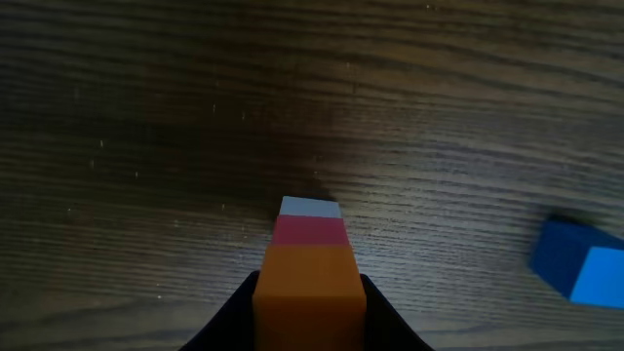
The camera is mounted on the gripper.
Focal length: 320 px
<question>How far away is the red cube at pixel (311, 231) from the hand's fingertips?</question>
<answer>The red cube at pixel (311, 231) sits 0.02 m from the gripper's fingertips.</answer>
<question>I'd like to know the vertical offset, gripper frame, from my fingers' line to the orange cube at pixel (309, 283).</question>
<answer>In the wrist camera image, the vertical offset of the orange cube at pixel (309, 283) from the gripper's pointing line is 0.02 m up.</answer>
<question>What's the distance from my viewpoint to the orange cube at pixel (309, 283)?</question>
<answer>The scene depth at the orange cube at pixel (309, 283) is 0.08 m.</answer>
<question>What's the straight-line gap from fingertip to the pale grey cube at pixel (312, 207)?</question>
<answer>Distance from the claw tips to the pale grey cube at pixel (312, 207) is estimated at 0.05 m.</answer>
<question>How far away is the blue cube at pixel (580, 273) from the hand's fingertips?</question>
<answer>From the fingertips, the distance to the blue cube at pixel (580, 273) comes to 0.12 m.</answer>
